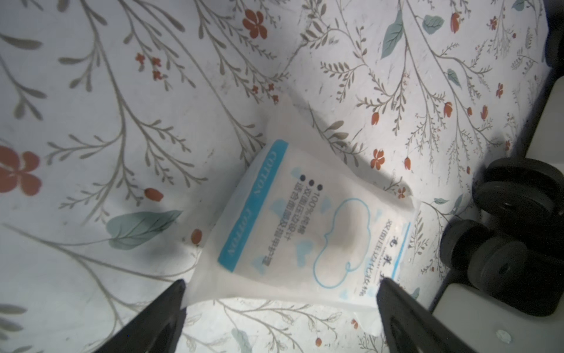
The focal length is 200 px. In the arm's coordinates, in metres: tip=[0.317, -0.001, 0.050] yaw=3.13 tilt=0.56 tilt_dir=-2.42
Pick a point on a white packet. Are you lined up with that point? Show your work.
White packet: at (308, 239)
Going straight down, the gripper lands at: (276, 285)
Gap right in the image ≈ 0.017 m
Gap up in the image ≈ 0.020 m
Image right, in the arm's axes = (cos(yaw), sin(yaw)) = (cos(3.13), sin(3.13)) = (-1.000, 0.012)
Image up, in the arm's axes = (-sin(yaw), cos(yaw)) = (-0.012, -1.000)
Move = gap right × image right + gap up × image up = 0.017 × (-1.000, 0.012) + 0.020 × (-0.012, -1.000) = (-0.017, -0.020) m
Target = tip + move = (0.317, -0.001) + (-0.017, -0.020) = (0.300, -0.021) m
Distance to move = √((-0.017)² + (-0.020)²) = 0.026 m
Lined up (within 0.02 m)? 0.026 ≥ 0.02, so no
